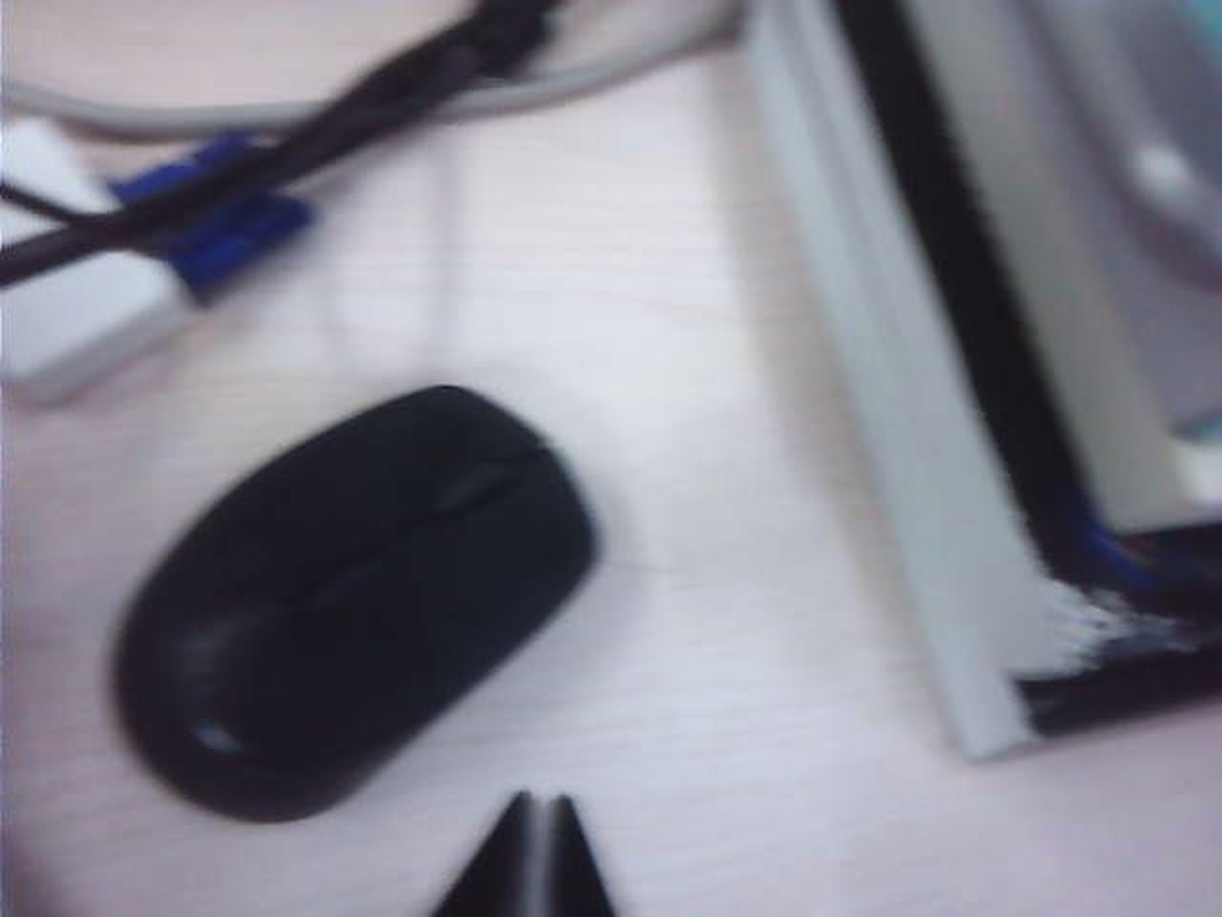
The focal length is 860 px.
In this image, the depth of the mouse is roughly 0.159 meters.
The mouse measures 0.060 meters across.
